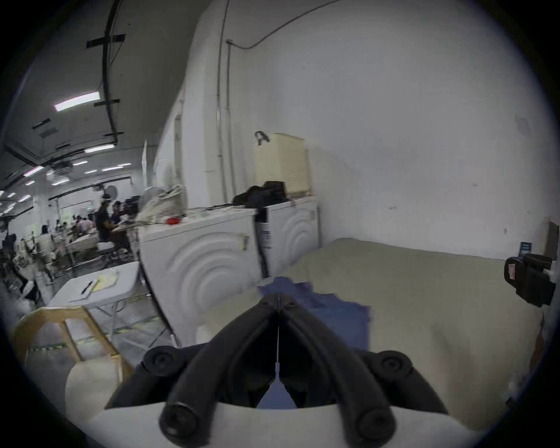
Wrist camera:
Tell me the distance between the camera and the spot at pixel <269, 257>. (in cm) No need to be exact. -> 99 cm
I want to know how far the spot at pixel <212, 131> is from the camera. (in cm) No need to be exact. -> 199 cm
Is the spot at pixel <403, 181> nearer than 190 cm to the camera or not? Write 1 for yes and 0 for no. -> 1
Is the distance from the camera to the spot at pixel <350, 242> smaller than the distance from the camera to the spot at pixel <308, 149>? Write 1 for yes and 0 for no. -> 1
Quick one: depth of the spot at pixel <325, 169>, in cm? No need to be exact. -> 136 cm
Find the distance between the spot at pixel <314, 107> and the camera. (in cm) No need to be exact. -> 125 cm
